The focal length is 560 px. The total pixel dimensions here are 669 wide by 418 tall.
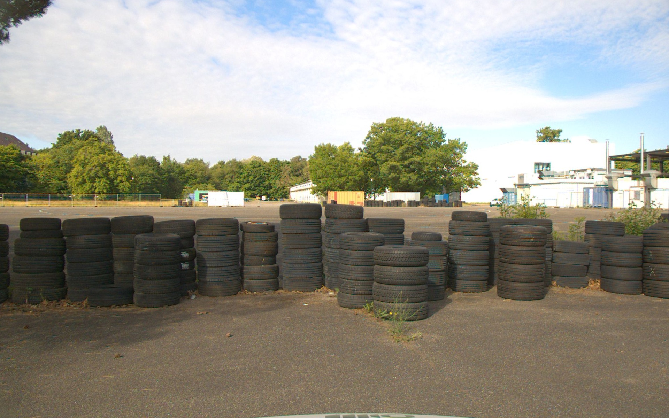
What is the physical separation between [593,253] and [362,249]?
487 cm

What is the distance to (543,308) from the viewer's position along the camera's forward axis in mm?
7545

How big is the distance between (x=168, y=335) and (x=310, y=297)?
264 cm

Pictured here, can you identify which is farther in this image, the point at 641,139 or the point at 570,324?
the point at 641,139

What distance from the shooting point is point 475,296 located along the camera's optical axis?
8.30m

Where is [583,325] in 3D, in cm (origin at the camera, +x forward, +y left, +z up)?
(655, -284, -133)

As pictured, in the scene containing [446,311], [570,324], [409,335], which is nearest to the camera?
[409,335]

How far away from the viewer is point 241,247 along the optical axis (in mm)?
8701

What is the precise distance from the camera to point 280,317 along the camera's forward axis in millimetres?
6931

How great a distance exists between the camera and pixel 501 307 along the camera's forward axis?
765 centimetres

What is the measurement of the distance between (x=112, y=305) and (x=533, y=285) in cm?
592

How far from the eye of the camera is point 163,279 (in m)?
7.58

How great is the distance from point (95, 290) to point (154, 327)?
1794mm

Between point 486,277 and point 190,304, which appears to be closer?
point 190,304

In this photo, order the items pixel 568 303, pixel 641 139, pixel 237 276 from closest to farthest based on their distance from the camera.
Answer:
pixel 568 303, pixel 237 276, pixel 641 139

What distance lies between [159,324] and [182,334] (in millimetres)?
625

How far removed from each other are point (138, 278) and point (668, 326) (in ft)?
21.9

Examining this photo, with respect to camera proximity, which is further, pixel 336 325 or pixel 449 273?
pixel 449 273

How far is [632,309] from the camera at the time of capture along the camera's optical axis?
761 centimetres

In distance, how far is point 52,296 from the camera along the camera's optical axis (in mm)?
8109

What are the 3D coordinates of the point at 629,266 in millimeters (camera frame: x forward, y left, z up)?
(9050, -4656, -938)

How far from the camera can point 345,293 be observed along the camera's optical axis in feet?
24.4

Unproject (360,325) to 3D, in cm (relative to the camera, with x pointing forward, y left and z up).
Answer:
(645, -24, -131)
